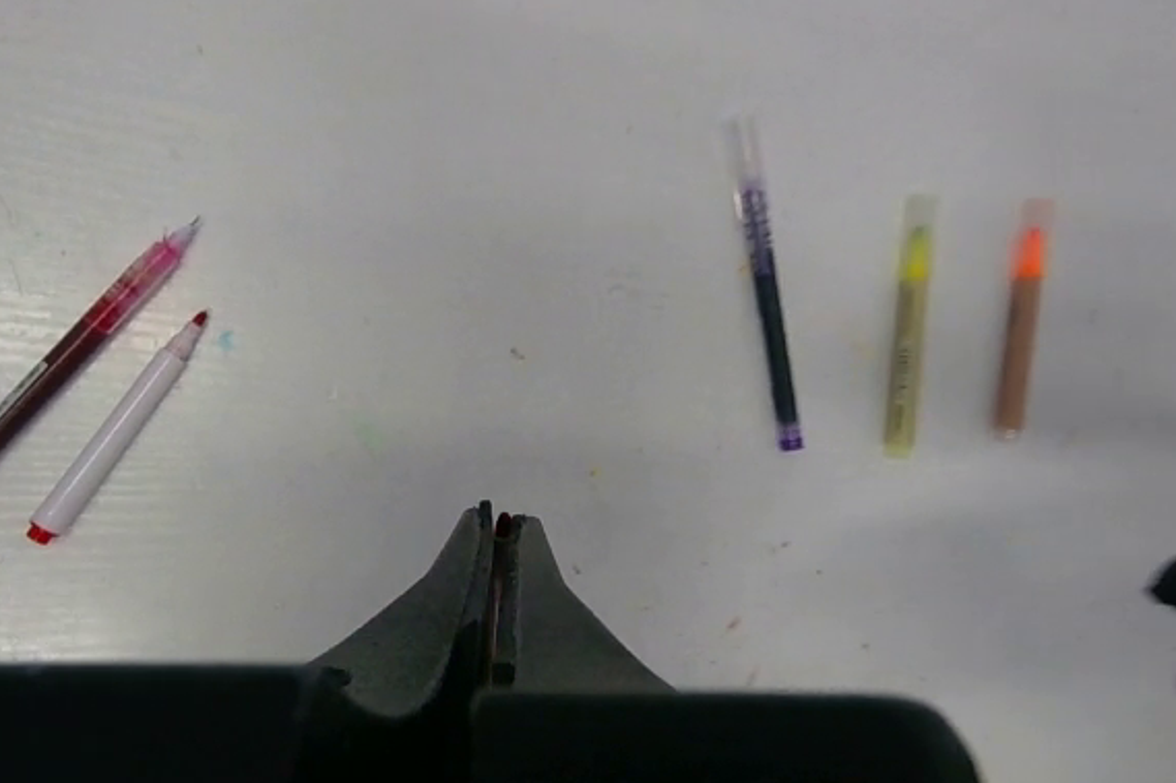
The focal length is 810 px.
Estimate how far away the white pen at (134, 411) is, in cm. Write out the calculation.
Physical span ≈ 8.7 cm
Edges: (36, 540), (205, 319)
Apparent span = √((205 - 36)² + (540 - 319)²) = 278 px
Distance = focal length × physical span / apparent span = 810 × 8.7 / 278 = 25.3 cm
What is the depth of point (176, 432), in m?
0.268
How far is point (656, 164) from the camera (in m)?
0.327
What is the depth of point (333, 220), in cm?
28.4
